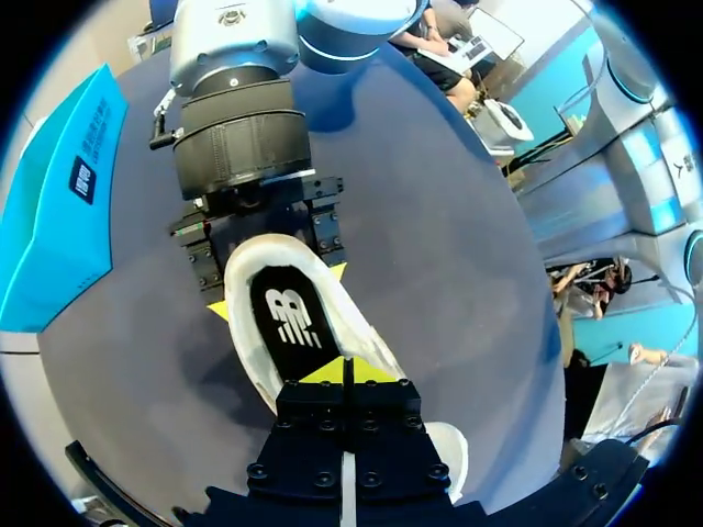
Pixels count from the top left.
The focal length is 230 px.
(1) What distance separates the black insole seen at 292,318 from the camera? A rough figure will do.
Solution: 0.19 meters
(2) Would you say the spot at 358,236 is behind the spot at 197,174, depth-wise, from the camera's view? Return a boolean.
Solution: true
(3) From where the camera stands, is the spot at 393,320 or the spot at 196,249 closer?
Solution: the spot at 196,249
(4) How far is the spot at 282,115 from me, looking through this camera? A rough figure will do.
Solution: 0.08 meters
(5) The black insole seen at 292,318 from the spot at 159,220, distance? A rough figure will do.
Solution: 0.20 meters
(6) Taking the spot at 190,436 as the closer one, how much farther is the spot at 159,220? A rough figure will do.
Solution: 0.04 meters
